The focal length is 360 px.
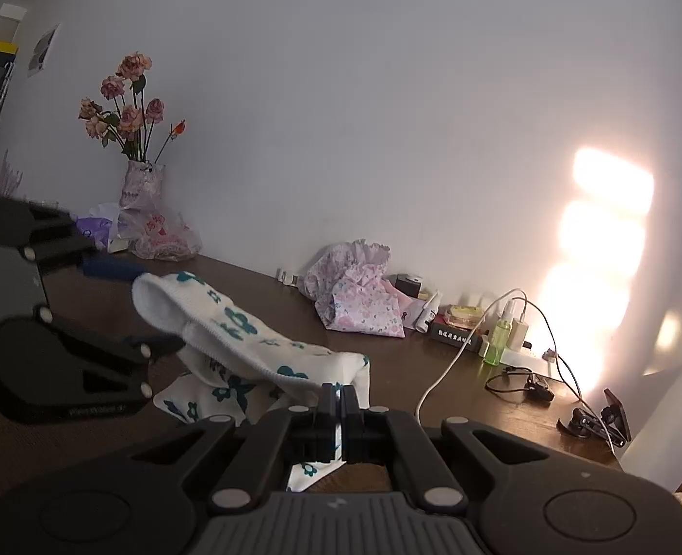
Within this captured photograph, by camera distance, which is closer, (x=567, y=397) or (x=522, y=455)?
(x=522, y=455)

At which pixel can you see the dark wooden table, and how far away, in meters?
[412,355], 0.593 meters

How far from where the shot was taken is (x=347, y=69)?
812 mm

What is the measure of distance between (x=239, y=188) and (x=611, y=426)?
100.0cm

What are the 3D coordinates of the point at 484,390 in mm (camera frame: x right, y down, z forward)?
(225, 172, 511)

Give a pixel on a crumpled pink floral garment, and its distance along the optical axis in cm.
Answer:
(358, 296), 64.9 cm

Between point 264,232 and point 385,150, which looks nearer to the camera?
point 385,150

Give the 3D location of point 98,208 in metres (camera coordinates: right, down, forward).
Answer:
(-0.619, -0.192, 0.765)

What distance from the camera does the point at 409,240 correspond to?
2.700 ft

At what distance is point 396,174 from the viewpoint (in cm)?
81.2

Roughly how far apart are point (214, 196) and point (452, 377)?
2.652ft

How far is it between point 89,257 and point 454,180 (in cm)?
74.0

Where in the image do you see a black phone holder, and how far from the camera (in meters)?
(601, 418), 0.400 meters

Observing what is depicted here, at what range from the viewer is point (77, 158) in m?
1.193

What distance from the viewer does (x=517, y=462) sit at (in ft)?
0.217

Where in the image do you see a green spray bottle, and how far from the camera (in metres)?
(499,335), 0.637 metres

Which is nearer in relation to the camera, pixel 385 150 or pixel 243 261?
pixel 385 150

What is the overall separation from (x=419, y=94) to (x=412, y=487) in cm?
86.6

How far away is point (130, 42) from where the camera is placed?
42.44 inches

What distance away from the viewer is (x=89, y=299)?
47.3 centimetres

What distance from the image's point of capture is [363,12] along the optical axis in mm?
772
